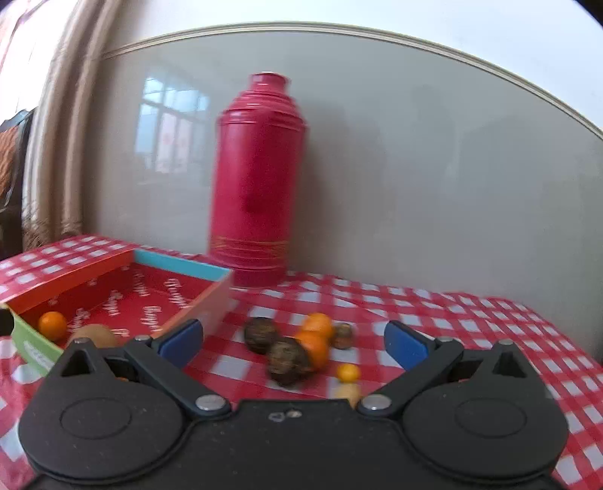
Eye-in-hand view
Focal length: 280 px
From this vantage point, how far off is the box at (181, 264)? 358 millimetres
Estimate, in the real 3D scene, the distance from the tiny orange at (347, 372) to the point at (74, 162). 775 millimetres
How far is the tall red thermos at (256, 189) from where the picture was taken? 388 millimetres
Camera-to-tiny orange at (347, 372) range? 240 millimetres
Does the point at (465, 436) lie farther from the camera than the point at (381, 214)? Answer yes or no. No
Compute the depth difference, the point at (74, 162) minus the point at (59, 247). 83 millimetres
